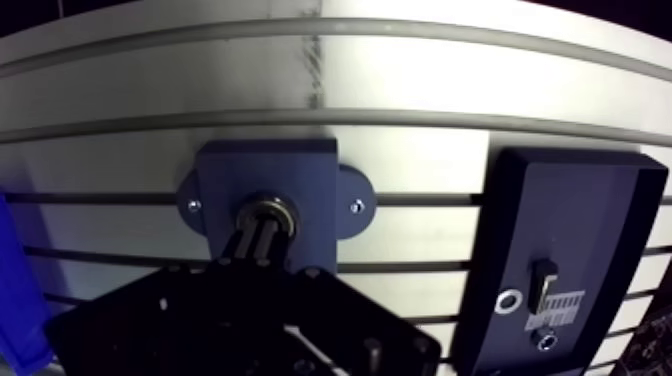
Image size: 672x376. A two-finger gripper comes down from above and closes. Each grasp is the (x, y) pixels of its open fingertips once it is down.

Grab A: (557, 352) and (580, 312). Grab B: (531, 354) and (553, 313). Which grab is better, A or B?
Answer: B

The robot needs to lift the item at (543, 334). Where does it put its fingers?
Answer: [[520, 348], [563, 322]]

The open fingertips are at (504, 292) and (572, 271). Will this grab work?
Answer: Yes

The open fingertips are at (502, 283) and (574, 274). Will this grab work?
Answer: Yes

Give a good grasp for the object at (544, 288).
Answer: [[517, 292], [559, 282]]

